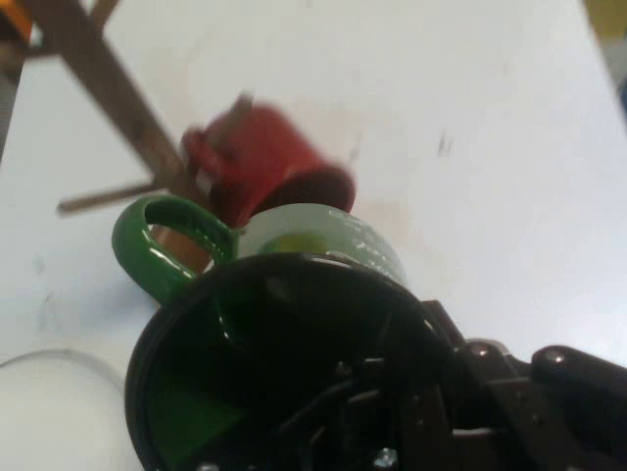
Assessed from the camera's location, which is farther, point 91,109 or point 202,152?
point 91,109

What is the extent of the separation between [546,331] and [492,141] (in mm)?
177

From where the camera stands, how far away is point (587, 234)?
19.01 inches

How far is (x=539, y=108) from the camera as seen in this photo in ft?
1.78

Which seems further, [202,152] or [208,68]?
[208,68]

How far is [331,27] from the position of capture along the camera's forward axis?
0.62 meters

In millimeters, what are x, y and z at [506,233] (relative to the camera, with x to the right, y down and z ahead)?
(159, -1, 493)

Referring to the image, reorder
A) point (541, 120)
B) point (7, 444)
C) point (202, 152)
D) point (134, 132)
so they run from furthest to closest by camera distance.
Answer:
point (541, 120) → point (7, 444) → point (202, 152) → point (134, 132)

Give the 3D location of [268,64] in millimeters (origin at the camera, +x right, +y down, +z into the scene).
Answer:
(-46, -175, 610)

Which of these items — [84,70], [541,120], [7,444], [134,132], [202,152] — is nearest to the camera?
[84,70]

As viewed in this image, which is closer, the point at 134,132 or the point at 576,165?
the point at 134,132

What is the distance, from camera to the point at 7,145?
2.001 feet

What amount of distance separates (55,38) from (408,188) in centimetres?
33.2

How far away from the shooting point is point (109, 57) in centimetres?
28.3

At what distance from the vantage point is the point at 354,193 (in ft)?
1.45

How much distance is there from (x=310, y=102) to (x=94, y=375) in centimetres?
31.5

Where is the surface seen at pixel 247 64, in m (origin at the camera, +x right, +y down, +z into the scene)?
(-0.069, -0.176, 0.613)

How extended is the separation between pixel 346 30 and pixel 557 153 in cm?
24.7

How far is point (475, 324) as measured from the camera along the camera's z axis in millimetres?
463

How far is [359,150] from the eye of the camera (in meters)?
0.55

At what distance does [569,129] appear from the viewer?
52.8cm

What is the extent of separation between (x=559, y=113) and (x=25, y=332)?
0.51 m

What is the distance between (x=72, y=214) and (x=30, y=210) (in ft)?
0.14
